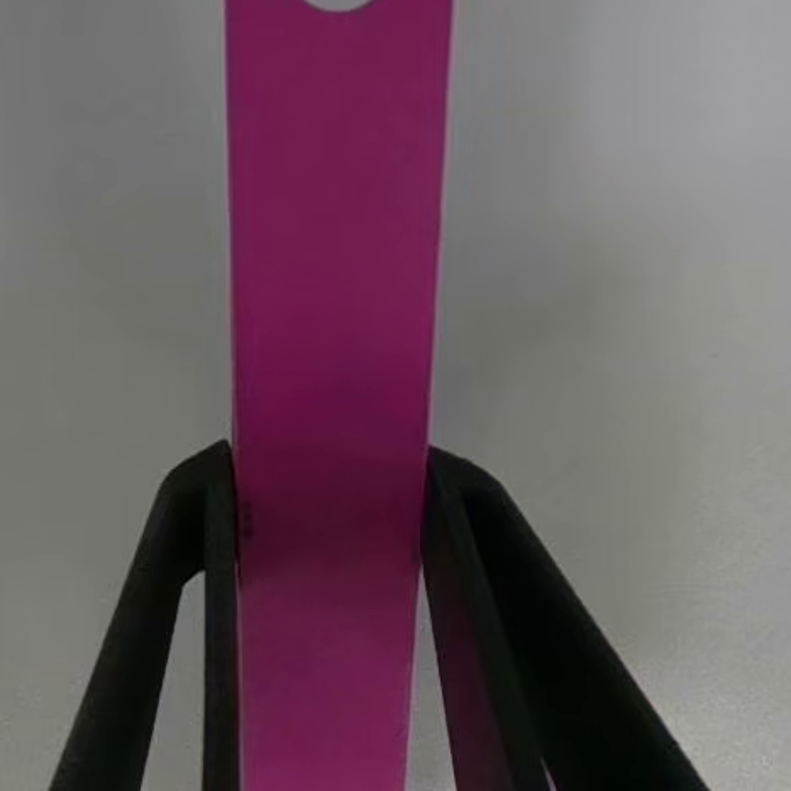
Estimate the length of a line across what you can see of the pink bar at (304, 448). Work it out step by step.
Physical size ≈ 2.0 cm
Edge pixels: (232, 448), (429, 448)
Size in the image = 429 - 232 = 197 px
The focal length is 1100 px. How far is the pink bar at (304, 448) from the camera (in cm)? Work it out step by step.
Depth = focal length × physical size / size in the image = 1100 × 2.0 / 197 = 11.2 cm
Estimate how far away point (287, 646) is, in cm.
12.3
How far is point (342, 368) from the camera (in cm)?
11.0
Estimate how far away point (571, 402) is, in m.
0.141
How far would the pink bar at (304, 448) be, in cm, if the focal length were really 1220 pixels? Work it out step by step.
Depth = focal length × physical size / size in the image = 1220 × 2.0 / 197 = 12.4 cm
